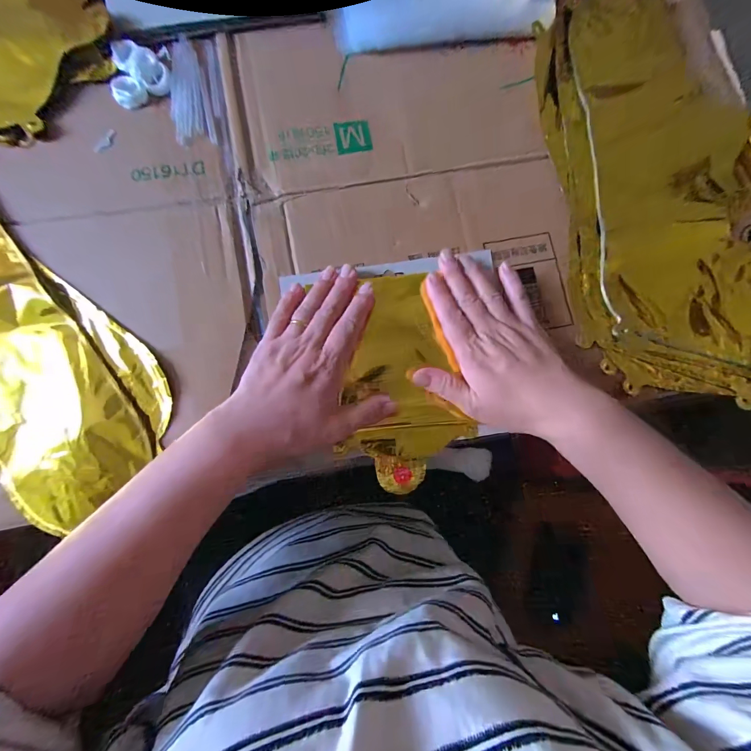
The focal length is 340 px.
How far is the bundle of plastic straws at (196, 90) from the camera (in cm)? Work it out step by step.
Endpoints: (180, 36), (197, 138)
Physical span: about 9.7 cm
Span in the image = sqrt((197 - 180)^2 + (138 - 36)^2) = 103 px
Distance = focal length * physical span / span in the image = 340 * 9.7 / 103 = 32.0 cm
